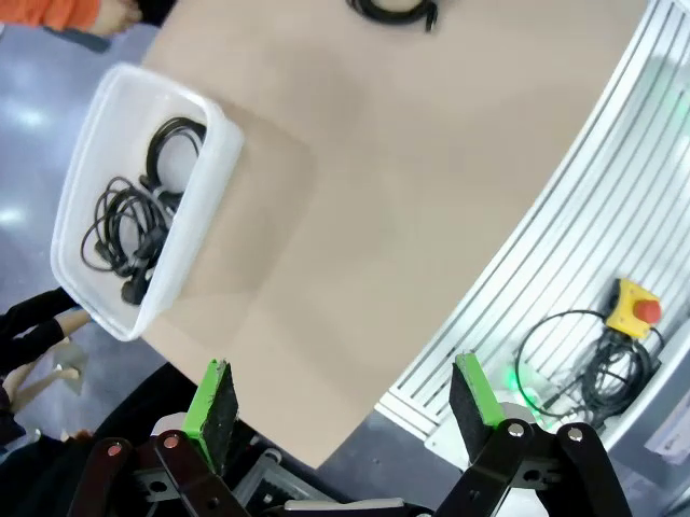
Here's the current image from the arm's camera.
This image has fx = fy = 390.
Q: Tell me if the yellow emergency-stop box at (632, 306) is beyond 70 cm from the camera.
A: nope
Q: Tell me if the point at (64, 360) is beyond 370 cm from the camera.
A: nope
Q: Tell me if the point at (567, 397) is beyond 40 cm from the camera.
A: yep
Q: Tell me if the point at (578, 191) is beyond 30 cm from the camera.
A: yep
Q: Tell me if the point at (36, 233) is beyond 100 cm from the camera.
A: yep
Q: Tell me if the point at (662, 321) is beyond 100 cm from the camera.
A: nope
